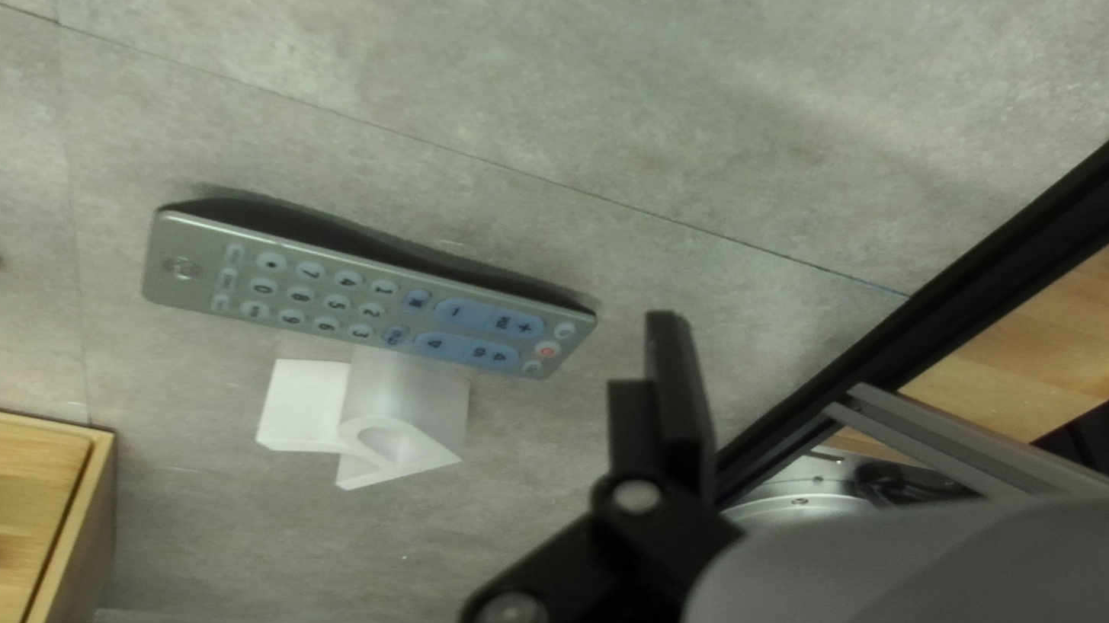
If each half of the frame held a separate inventory, which half's inventory, right or left, would contain the remote?
Answer:
left
If we cropped this photo down to only its left half, would the remote still be in it?
Answer:
yes
